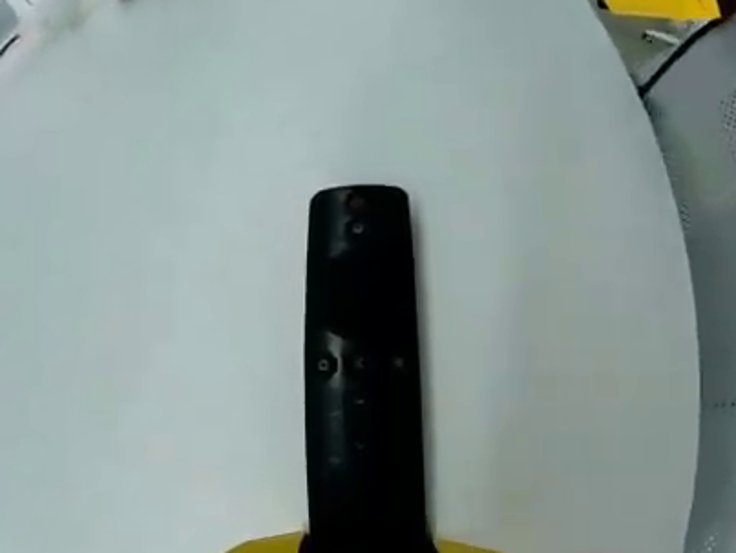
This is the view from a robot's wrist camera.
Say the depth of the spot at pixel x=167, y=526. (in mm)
The spot at pixel x=167, y=526 appears at a camera distance of 111 mm.
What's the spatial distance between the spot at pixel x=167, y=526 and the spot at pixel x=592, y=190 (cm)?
The estimated distance from the spot at pixel x=592, y=190 to the spot at pixel x=167, y=526 is 23.0 cm.
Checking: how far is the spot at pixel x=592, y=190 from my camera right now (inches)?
Along the camera's viewing axis, the spot at pixel x=592, y=190 is 6.0 in out.
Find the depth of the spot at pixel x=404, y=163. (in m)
Relative to the camera, the spot at pixel x=404, y=163 sits at a depth of 0.161 m.
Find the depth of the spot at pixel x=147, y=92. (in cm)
The range from the camera to the spot at pixel x=147, y=92 is 20.3 cm.
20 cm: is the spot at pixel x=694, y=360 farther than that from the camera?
No.
